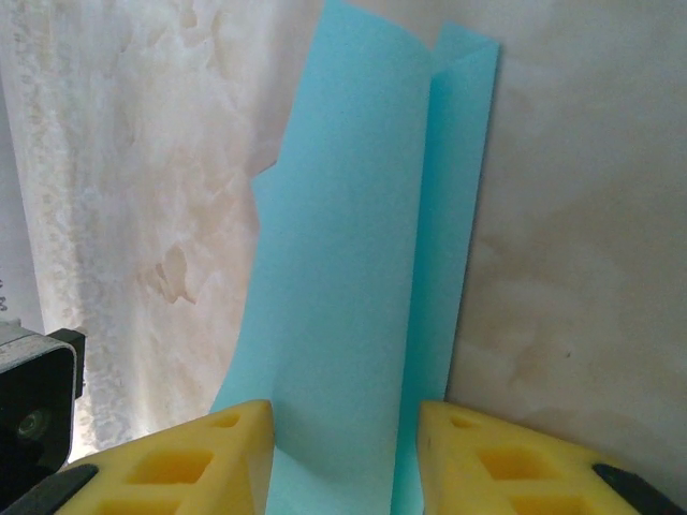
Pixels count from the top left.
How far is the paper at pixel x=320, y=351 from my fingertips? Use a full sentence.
From the end effector fingertips to the paper at pixel x=320, y=351 it is 0.6 inches.
